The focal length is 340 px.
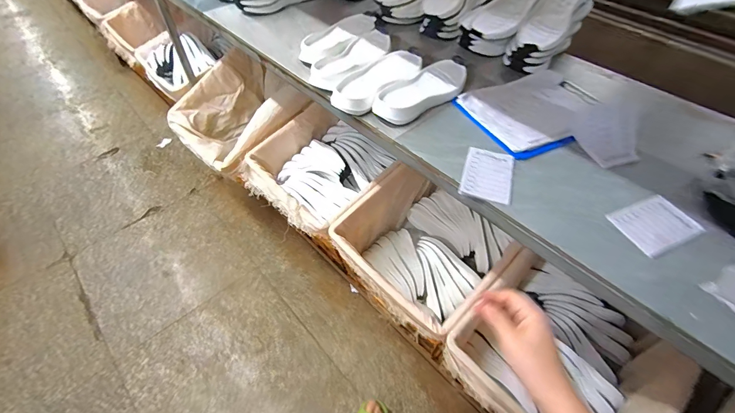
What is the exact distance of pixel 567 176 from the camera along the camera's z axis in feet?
2.112

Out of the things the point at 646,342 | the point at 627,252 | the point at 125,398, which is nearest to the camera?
the point at 627,252

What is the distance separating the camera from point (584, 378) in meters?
0.975

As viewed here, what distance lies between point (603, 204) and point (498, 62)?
47.1 cm

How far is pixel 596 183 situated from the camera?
2.087ft

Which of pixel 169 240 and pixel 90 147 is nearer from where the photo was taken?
pixel 169 240

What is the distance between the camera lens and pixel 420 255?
134.0 cm

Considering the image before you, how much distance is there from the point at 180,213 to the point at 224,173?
646 millimetres

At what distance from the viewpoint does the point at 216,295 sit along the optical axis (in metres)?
1.517

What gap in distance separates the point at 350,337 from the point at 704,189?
116.4 centimetres

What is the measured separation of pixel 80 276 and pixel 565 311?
1.984 metres

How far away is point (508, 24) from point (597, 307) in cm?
94.3

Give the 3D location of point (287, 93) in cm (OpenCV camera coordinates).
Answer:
(-31.3, -44.5, 135.3)

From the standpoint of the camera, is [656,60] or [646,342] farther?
[656,60]

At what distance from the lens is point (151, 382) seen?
1.277 m

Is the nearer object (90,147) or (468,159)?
(468,159)

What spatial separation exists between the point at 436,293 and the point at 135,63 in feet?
6.286

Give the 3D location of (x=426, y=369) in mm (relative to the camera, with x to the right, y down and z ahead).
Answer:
(229, 635, 1337)

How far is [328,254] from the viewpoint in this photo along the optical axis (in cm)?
131.1

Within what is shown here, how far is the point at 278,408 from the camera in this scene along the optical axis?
4.062 feet

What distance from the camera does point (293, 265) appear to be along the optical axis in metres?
1.607

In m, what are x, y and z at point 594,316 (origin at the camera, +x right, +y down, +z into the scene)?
(0.752, 0.365, 1.140)

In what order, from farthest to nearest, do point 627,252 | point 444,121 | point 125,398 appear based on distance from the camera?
point 125,398 → point 444,121 → point 627,252
